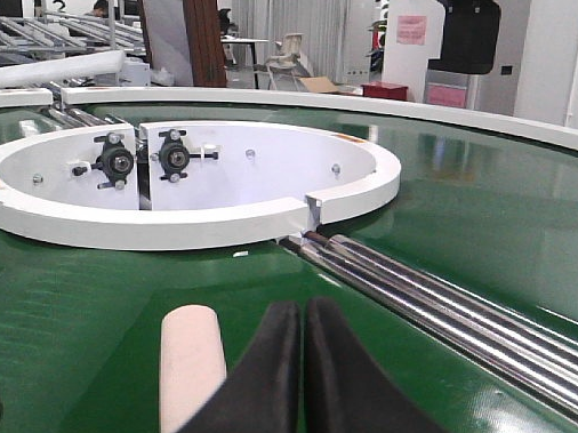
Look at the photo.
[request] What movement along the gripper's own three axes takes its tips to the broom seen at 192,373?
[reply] Left by 2.3 inches, down by 5.6 inches, forward by 6.7 inches.
